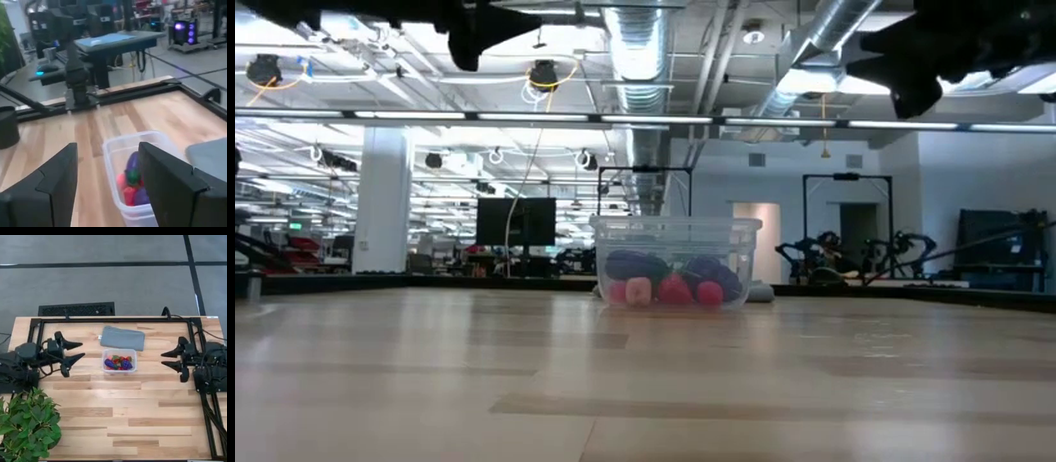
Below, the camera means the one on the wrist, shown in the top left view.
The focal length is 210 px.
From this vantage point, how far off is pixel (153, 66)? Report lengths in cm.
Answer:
364.7 centimeters.
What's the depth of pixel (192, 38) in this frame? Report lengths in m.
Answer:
4.308 meters.
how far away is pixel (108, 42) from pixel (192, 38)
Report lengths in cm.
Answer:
373.5 centimeters.
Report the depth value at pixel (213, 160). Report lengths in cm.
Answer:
42.8 centimeters.
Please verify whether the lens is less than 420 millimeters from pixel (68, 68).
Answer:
No.
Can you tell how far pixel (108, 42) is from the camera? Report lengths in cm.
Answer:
112.3 centimeters.
